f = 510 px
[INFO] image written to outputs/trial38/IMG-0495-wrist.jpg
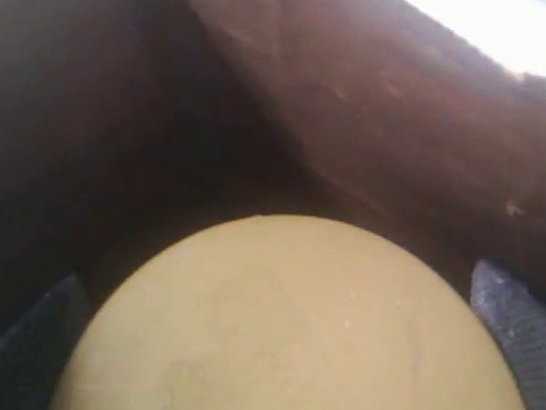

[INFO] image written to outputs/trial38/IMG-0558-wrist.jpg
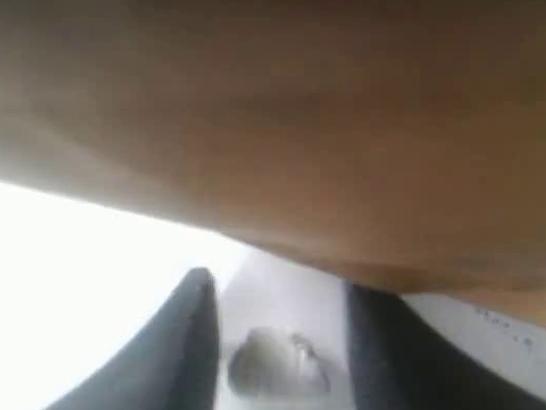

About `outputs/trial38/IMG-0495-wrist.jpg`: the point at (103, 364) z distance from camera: 3.6 inches.
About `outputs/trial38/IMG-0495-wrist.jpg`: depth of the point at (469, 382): 3.5 inches.
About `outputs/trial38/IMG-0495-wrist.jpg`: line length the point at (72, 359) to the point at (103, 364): 0.4 inches.
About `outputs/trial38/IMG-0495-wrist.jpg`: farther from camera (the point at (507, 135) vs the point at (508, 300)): The point at (507, 135).
